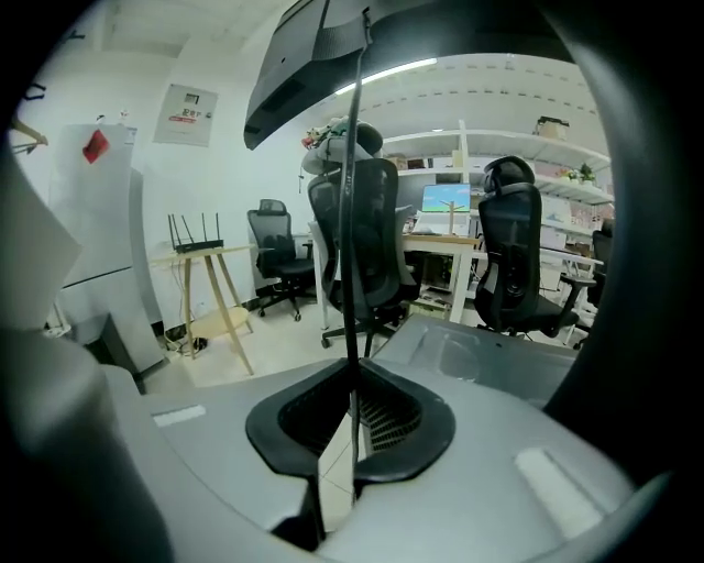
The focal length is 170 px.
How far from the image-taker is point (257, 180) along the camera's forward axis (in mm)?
1428

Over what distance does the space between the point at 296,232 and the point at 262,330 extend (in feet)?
4.34

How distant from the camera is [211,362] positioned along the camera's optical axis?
0.83 m

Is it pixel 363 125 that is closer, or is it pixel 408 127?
pixel 363 125

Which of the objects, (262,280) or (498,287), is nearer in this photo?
(498,287)

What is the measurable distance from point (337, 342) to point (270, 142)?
7.208ft

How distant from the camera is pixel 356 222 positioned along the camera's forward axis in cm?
73.6

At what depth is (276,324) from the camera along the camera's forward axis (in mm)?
1359

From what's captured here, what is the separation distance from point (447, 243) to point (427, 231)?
0.509 feet

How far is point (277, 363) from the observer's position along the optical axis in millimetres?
928

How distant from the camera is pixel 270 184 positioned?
5.182 ft

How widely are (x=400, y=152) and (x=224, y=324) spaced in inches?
100.48

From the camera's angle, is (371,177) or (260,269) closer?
(371,177)

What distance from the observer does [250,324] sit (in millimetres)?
1272

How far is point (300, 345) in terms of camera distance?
111.0cm

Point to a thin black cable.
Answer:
(350, 198)

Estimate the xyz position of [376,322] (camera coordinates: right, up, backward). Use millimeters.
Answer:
(156, -305, -1084)

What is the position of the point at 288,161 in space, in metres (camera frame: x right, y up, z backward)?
(-0.817, 1.470, -1.760)
